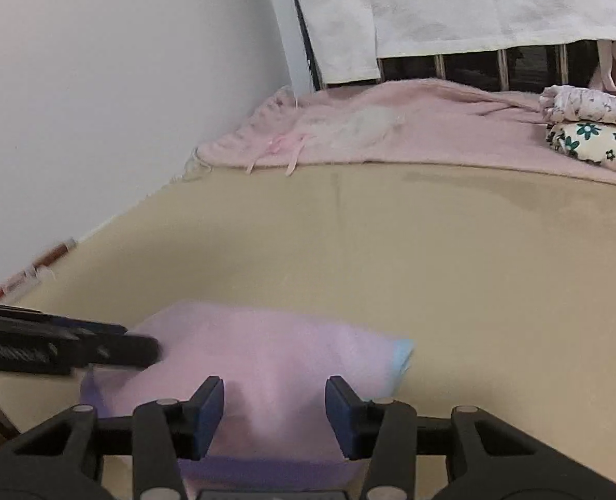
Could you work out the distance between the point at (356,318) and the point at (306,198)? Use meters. 0.224 m.
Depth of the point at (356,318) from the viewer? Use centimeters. 25.3 cm.
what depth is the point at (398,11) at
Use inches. 24.5 in.
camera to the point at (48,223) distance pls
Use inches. 17.5 in.
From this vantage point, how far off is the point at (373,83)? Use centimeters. 76.4 cm.
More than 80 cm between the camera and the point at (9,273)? No.
